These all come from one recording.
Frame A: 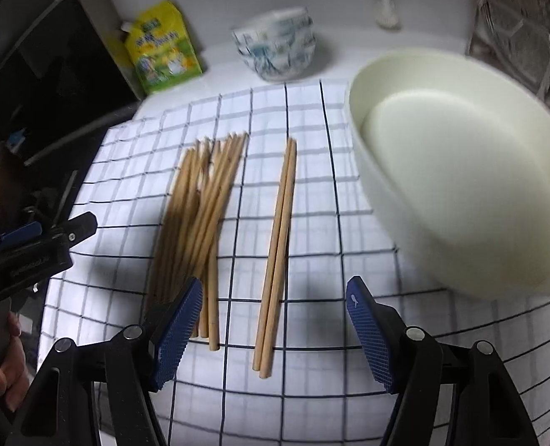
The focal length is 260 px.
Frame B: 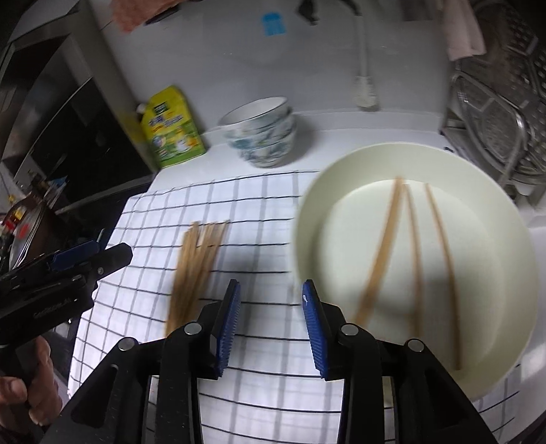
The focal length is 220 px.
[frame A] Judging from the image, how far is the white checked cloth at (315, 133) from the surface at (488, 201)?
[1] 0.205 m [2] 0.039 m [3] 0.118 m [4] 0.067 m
1

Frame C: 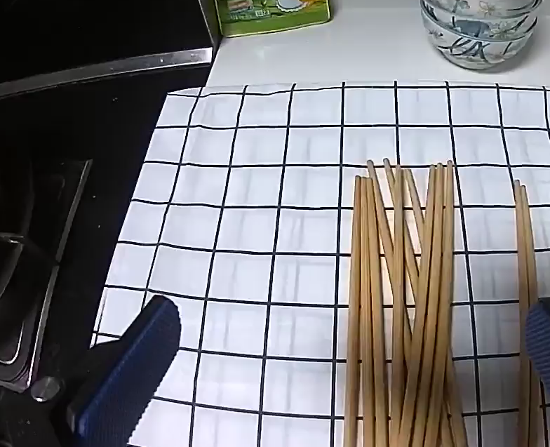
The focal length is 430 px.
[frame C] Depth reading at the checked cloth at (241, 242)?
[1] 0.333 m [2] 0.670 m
1

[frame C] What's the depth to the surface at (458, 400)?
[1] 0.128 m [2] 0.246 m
2

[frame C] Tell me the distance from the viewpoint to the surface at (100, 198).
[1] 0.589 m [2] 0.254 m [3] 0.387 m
3

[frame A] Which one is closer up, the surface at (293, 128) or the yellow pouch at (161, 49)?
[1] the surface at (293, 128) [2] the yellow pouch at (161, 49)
1

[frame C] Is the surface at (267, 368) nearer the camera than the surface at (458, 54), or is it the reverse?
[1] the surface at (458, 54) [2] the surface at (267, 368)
2

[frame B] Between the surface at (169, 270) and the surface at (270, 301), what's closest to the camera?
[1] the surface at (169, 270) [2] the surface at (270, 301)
2

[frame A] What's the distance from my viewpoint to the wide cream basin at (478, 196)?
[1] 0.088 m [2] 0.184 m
2

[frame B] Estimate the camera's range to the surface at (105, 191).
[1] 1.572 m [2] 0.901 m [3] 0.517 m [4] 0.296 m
3

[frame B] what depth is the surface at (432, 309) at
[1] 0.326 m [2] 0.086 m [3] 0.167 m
3

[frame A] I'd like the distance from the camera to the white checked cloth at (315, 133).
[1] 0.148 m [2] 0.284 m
2

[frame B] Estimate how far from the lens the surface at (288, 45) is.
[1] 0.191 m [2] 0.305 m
2

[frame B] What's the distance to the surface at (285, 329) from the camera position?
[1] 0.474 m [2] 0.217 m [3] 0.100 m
2

